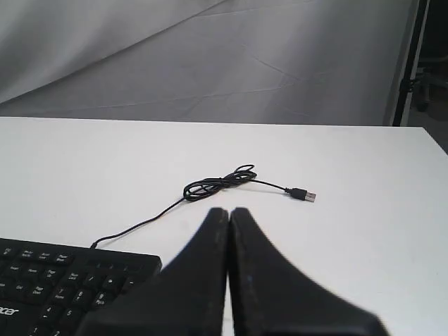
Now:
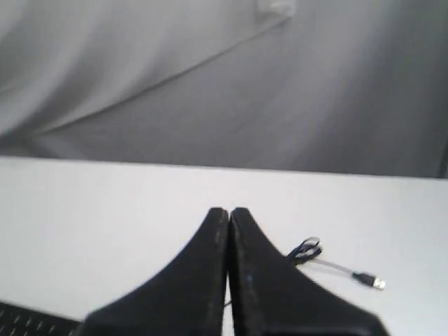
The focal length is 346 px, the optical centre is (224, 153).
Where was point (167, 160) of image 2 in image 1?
hidden
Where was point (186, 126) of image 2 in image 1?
[131, 110]
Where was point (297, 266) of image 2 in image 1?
[231, 188]
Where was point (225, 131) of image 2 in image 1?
[172, 116]
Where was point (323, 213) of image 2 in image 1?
[261, 152]
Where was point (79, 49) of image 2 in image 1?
[17, 18]
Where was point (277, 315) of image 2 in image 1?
on the gripper
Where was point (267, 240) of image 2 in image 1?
on the gripper
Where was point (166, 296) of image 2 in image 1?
on the gripper
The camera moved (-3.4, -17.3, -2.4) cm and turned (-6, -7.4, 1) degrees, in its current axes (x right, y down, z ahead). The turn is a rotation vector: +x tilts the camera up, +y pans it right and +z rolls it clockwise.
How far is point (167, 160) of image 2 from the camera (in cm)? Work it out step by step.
Same point in image 1: hidden, so can't triangulate
Depth ≈ 131.3 cm
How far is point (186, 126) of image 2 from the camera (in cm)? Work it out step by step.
Same point in image 1: (131, 110)
Lens distortion: small
Corrected for the turn = (131, 110) rotated by (6, 7.4, -1) degrees = (175, 75)
Shift in y = 75 - 126 = -51 px
Pixels from centre = 75 - 153 = -78 px
Depth = (focal length * move down - pixels from centre * move ahead) / shift = (346 * (-17.3) - (-78) * (-2.4)) / (-51) = (-5985.8 - 187.2) / (-51) = -6173 / (-51) = 121.0 cm
